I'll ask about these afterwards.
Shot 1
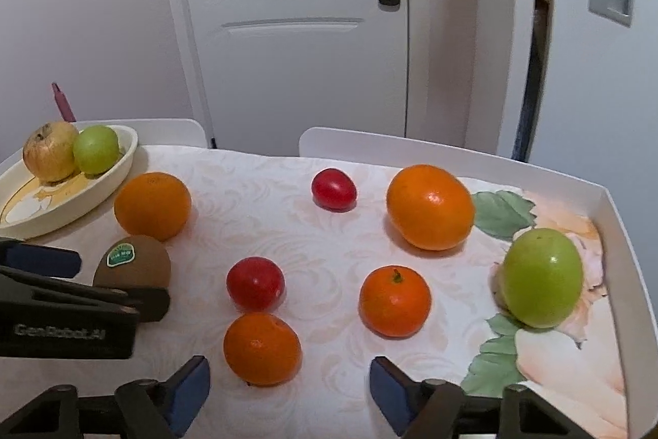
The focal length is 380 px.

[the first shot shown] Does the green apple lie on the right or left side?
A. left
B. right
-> B.
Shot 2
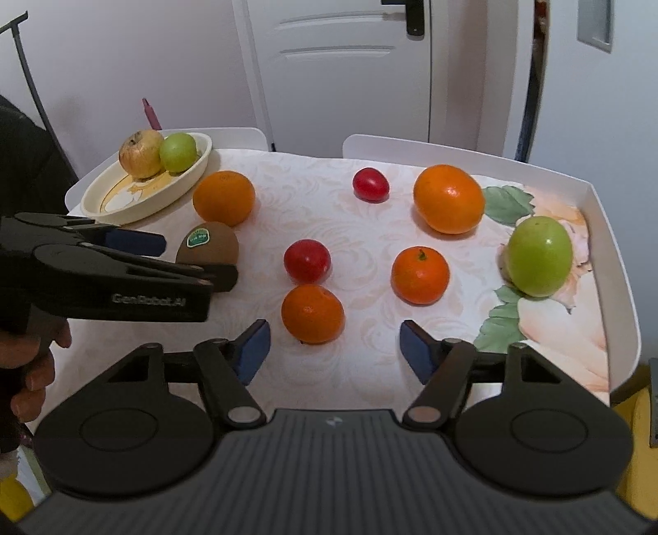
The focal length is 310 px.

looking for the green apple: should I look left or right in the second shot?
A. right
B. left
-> A.
